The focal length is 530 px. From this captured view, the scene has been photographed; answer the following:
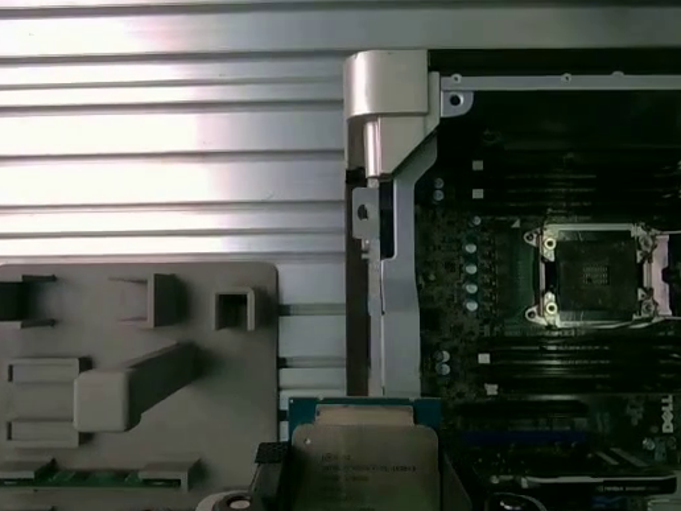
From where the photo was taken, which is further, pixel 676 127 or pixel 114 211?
pixel 114 211

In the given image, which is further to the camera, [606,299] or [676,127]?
[606,299]

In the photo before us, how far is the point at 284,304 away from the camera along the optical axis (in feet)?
1.315

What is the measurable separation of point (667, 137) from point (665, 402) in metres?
0.187

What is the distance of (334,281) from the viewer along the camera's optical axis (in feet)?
1.317

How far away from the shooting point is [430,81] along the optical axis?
23.7cm

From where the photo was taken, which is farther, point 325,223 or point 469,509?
point 325,223

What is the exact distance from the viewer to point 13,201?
1.336 feet

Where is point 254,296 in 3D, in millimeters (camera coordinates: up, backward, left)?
(-28, -358, 59)

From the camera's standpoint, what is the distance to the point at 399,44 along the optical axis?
41.2 cm

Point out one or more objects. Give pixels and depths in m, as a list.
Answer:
- socket [593, 277]: 0.378 m
- cpu [362, 490]: 0.150 m
- case wall [383, 200]: 0.249 m

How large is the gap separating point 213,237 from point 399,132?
0.213 metres

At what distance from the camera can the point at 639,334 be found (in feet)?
1.233

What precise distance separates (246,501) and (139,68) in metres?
0.388

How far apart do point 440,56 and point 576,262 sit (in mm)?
212

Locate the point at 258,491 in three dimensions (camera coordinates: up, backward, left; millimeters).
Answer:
(-55, -120, 19)

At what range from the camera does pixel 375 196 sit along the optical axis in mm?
248

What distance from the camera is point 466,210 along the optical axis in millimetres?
381
